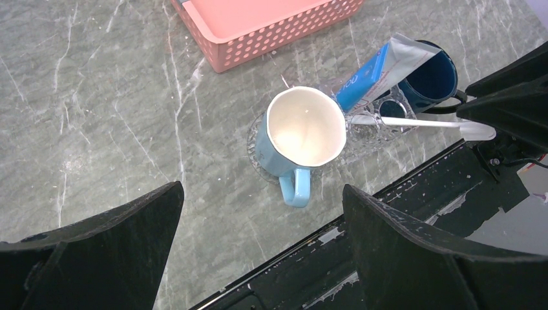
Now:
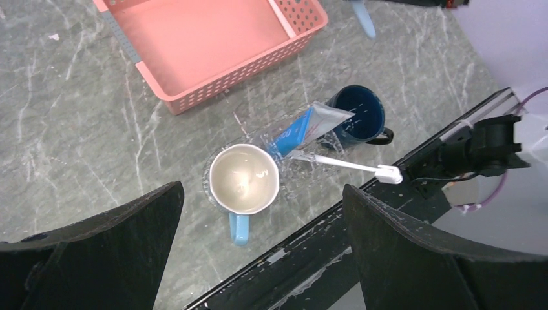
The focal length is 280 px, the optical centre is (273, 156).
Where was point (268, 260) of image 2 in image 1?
[320, 239]
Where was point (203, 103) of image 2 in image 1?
[249, 62]
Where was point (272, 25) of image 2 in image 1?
out of view
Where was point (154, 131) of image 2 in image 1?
[195, 89]
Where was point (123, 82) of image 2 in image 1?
[165, 37]
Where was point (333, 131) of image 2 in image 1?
[399, 88]
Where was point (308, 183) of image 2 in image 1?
[364, 155]
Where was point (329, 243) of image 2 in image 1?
hidden
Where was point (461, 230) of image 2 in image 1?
[543, 222]
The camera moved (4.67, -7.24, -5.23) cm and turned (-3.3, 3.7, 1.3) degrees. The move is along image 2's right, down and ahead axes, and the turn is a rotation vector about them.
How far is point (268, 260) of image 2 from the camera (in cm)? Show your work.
In image 1: (320, 239)
Lens distortion: small
Without the rotation = (320, 239) rotated by (3.3, -3.7, -1.3) degrees = (303, 220)
Shift in y = 220 - 260 = -40 px
Pixels from centre = 220 - 156 = 64 px
Depth = (focal length · move down - pixels from centre · move ahead) / shift = (280 · (-7.24) - 64 · (-5.23)) / (-40) = (-2027.2 - (-334.72)) / (-40) = -1692.48 / (-40) = 42.3 cm
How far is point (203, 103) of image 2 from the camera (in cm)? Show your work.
In image 1: (249, 62)
Lens distortion: small
Without the rotation = (249, 62) rotated by (3.3, -3.7, -1.3) degrees = (228, 44)
Shift in y = 44 - 103 = -59 px
Pixels from centre = 44 - 156 = -112 px
Depth = (focal length · move down - pixels from centre · move ahead) / shift = (280 · (-7.24) - (-112) · (-5.23)) / (-59) = (-2027.2 - 585.76) / (-59) = -2612.96 / (-59) = 44.3 cm
